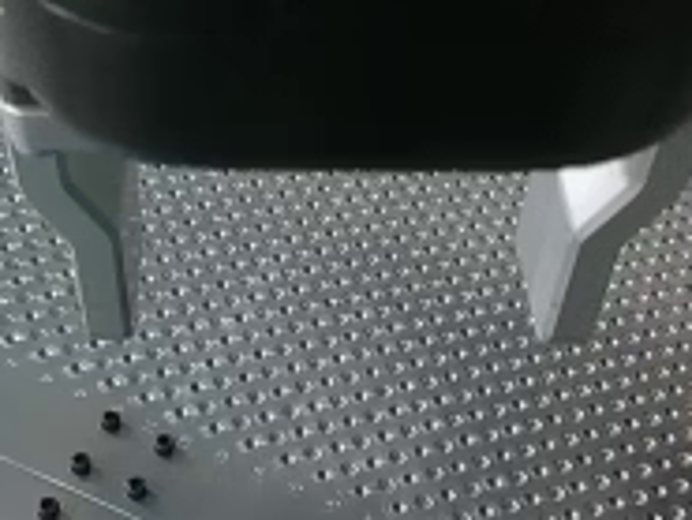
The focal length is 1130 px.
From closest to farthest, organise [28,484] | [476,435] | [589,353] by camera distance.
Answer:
[28,484] → [476,435] → [589,353]

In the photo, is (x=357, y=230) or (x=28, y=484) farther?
(x=357, y=230)

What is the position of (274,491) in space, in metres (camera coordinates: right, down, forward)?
(-0.035, 0.113, 0.555)

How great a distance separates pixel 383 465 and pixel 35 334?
7.69 inches

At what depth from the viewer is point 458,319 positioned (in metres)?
0.679

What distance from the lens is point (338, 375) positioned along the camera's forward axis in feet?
2.042

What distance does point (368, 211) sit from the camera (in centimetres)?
73.9

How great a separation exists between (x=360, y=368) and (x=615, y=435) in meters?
0.142

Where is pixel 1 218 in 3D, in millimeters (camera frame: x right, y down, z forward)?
(-203, -24, 657)

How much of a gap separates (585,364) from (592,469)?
77mm

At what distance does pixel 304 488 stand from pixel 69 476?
0.115 metres

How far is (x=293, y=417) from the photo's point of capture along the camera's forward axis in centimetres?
59.4

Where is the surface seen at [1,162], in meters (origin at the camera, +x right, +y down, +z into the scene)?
(-0.215, -0.061, 0.697)

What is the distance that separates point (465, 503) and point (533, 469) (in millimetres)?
48

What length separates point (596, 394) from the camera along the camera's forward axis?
0.657 metres

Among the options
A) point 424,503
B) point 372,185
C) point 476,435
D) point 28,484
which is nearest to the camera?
point 28,484

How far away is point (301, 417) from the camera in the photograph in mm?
595

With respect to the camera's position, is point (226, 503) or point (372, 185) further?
point (372, 185)

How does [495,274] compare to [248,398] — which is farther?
[495,274]

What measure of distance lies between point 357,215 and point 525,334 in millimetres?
133

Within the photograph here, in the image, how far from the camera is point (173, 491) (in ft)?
1.777

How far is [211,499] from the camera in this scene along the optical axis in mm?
543

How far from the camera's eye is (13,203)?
0.670 meters
